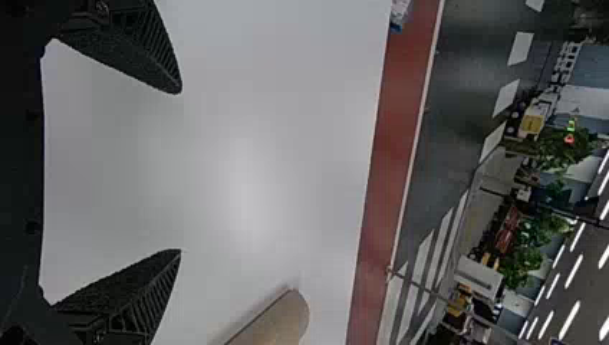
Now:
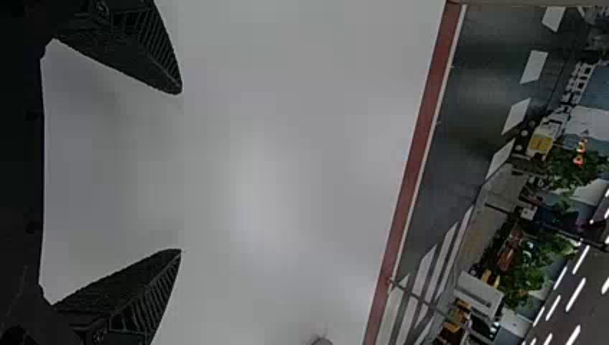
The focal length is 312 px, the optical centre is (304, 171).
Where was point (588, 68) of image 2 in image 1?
[575, 46]
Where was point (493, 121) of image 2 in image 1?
[482, 104]
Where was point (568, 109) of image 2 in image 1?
[557, 89]
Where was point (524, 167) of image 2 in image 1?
[517, 149]
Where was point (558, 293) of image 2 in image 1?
[557, 271]
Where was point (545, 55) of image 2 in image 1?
[530, 36]
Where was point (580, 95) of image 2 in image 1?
[569, 74]
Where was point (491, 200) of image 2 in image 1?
[486, 184]
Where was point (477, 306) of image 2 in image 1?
[478, 289]
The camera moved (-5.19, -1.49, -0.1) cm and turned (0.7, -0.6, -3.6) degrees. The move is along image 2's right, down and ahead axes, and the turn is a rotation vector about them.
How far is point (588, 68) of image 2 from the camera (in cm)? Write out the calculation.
In image 1: (575, 46)
Lens distortion: small
With the camera's turn undone = (575, 46) rotated by (-0.7, 0.6, 3.6) degrees = (587, 67)
Shift in x = 587 − 588 = -1 px, too small to triangulate
Depth by eye ≈ 1071.9 cm
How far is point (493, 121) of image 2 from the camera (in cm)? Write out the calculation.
In image 1: (482, 104)
Lens distortion: small
With the camera's turn undone = (482, 104) rotated by (-0.7, 0.6, 3.6) degrees = (490, 119)
Shift in x = 490 − 493 = -3 px, too small to triangulate
Depth by eye ≈ 484.9 cm
